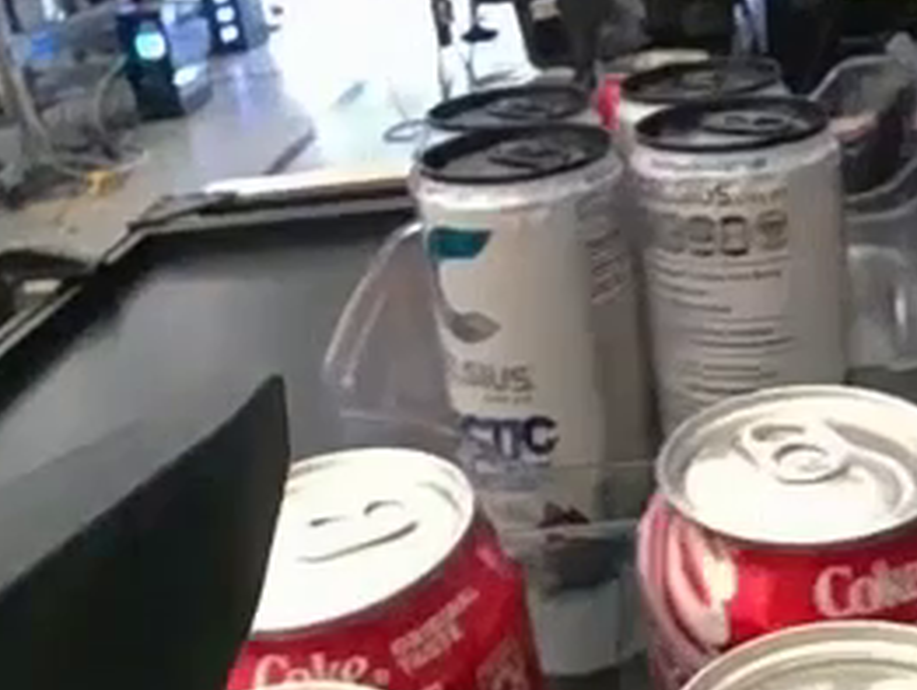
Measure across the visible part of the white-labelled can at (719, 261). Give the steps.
Actual size ≈ 5.3 cm
Opposite edges: (646, 270), (844, 248)
Size in pixels = sqrt((844 - 646)^2 + (270 - 248)^2) = 199 px
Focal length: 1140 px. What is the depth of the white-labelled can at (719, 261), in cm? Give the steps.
Depth = focal length * actual size / size in pixels = 1140 * 5.3 / 199 = 30.4 cm
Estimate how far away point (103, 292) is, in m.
0.714
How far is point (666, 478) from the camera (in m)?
0.207
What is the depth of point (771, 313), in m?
0.297
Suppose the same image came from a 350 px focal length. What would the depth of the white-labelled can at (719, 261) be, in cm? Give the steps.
Depth = focal length * actual size / size in pixels = 350 * 5.3 / 199 = 9.3 cm
